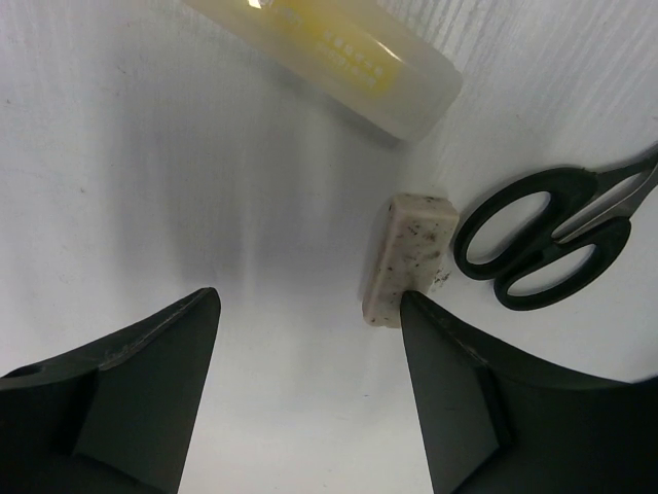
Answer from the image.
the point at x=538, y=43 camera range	10.5 cm.
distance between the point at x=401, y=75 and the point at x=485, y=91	3.0 cm.
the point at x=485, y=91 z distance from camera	11.3 cm.
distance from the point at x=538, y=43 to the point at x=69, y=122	13.3 cm.
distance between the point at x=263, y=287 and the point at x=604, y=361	16.8 cm.
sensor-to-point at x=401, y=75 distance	9.9 cm.
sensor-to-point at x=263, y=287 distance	15.9 cm.
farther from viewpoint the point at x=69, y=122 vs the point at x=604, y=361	The point at x=604, y=361.
